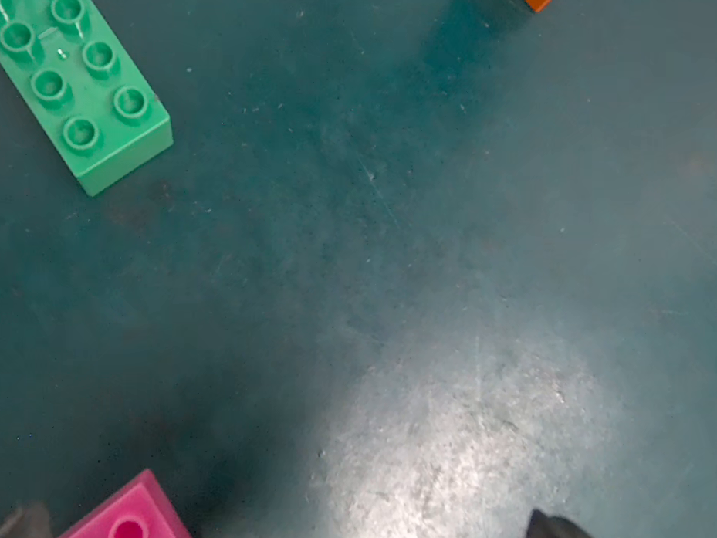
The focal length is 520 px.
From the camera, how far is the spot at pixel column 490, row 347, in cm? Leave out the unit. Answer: 17.8
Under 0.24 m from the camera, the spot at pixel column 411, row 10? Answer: Yes.
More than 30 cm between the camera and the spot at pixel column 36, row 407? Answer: No.
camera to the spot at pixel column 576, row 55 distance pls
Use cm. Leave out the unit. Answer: 20.7
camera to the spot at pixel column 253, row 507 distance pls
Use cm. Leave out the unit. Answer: 14.9
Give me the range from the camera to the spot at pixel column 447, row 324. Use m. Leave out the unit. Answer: 0.175
